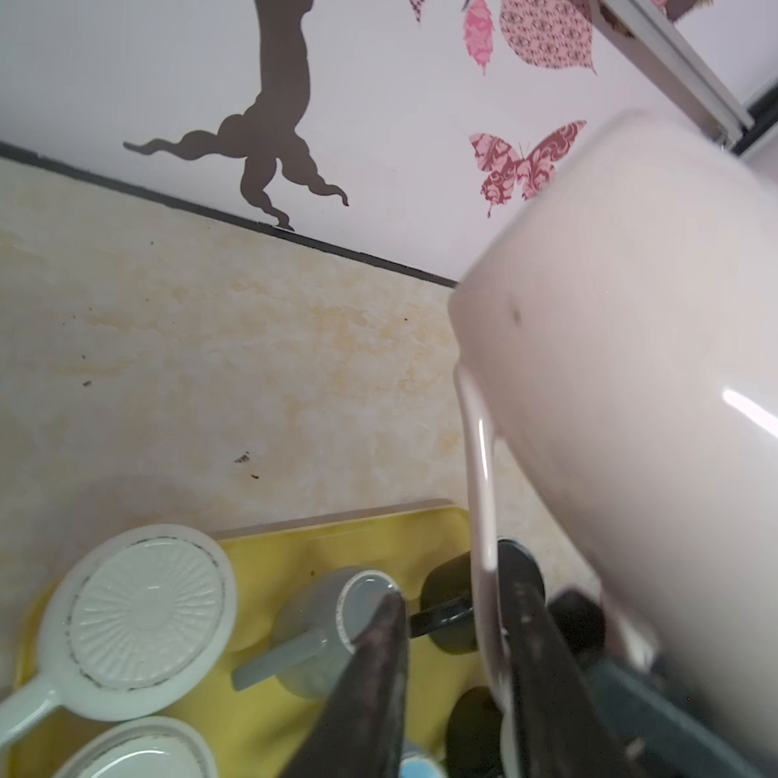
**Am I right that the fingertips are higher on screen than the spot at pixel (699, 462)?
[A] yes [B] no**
B

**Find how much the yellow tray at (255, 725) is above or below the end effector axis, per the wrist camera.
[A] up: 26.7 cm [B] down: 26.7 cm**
B

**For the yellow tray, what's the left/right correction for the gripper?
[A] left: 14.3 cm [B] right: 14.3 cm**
A

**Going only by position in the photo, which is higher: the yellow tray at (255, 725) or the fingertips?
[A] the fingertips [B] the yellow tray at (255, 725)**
A

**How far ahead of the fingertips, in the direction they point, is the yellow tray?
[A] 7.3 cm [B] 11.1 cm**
B

